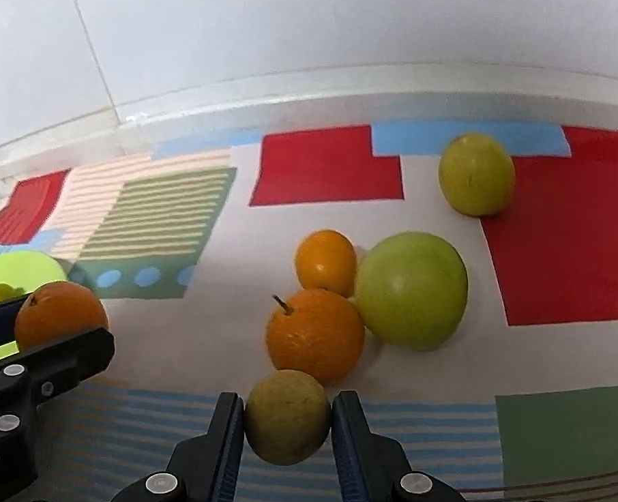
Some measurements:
Operator: What's the 3D distance the point at x=110, y=11 to the point at x=189, y=149? In centimeters, please. Just the number.
Robot: 14.9
Operator: Depth-wise, which is further back, the point at x=202, y=211 or the point at x=189, y=149?
Robot: point at x=189, y=149
Operator: From this vantage point, how far off is the point at x=292, y=172? In centimeters, please. Just the number.
Robot: 30.3
Operator: How far does the point at x=516, y=108 lie from the point of view of this shot? In centimeters, please. Just the number.
Robot: 29.7
